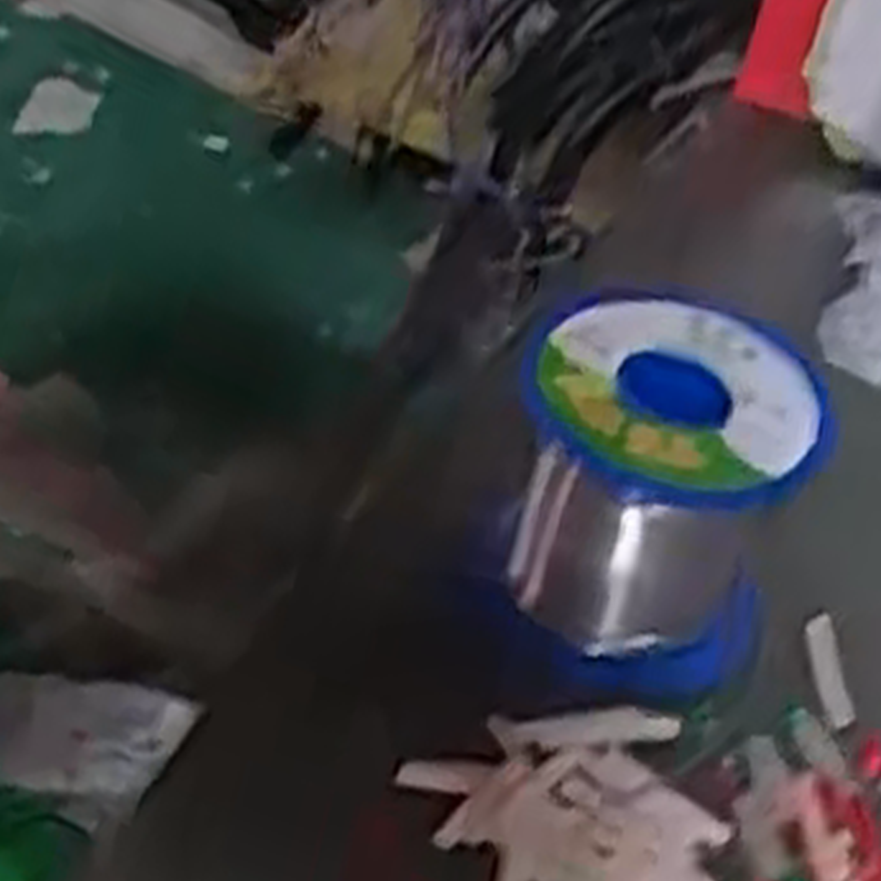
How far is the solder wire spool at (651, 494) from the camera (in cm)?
41.4
